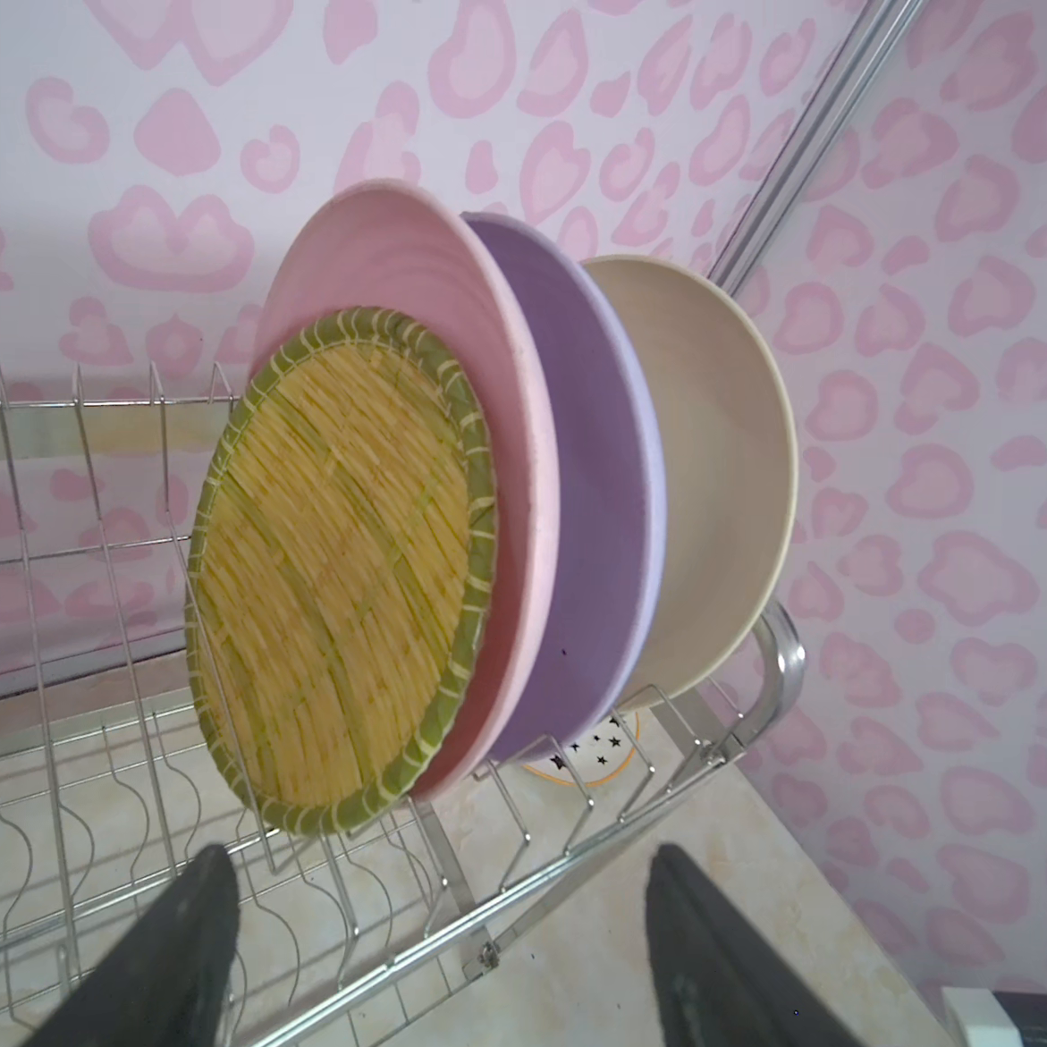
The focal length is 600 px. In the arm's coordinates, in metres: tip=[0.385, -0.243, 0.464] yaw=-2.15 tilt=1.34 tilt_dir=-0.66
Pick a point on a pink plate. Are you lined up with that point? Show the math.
Pink plate: pixel (390, 270)
Where the gripper would land if lowered vertically: below the image
Gap right in the image ~ -0.025 m
Gap up in the image ~ 0.156 m
Image right, in the arm's axes = (cos(yaw), sin(yaw)) = (cos(-2.15), sin(-2.15)) = (-0.547, -0.837)
Image up, in the arm's axes = (-sin(yaw), cos(yaw)) = (0.837, -0.547)
Move = gap right * image right + gap up * image up = -0.025 * (-0.547, -0.837) + 0.156 * (0.837, -0.547) = (0.144, -0.064) m
Target = tip + move = (0.385, -0.243) + (0.144, -0.064) = (0.529, -0.307) m
Length of the move = sqrt(0.144**2 + (-0.064)**2) = 0.158 m
Lined up (within 0.02 m)? 0.158 >= 0.02, so no
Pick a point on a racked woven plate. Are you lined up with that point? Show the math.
Racked woven plate: pixel (345, 575)
Where the gripper would land if lowered vertically: below the image
Gap right in the image ~ -0.016 m
Gap up in the image ~ 0.112 m
Image right, in the arm's axes = (cos(yaw), sin(yaw)) = (cos(-2.15), sin(-2.15)) = (-0.547, -0.837)
Image up, in the arm's axes = (-sin(yaw), cos(yaw)) = (0.837, -0.547)
Move = gap right * image right + gap up * image up = -0.016 * (-0.547, -0.837) + 0.112 * (0.837, -0.547) = (0.102, -0.048) m
Target = tip + move = (0.385, -0.243) + (0.102, -0.048) = (0.487, -0.291) m
Length of the move = sqrt(0.102**2 + (-0.048)**2) = 0.113 m
Lined up (within 0.02 m)? 0.113 >= 0.02, so no
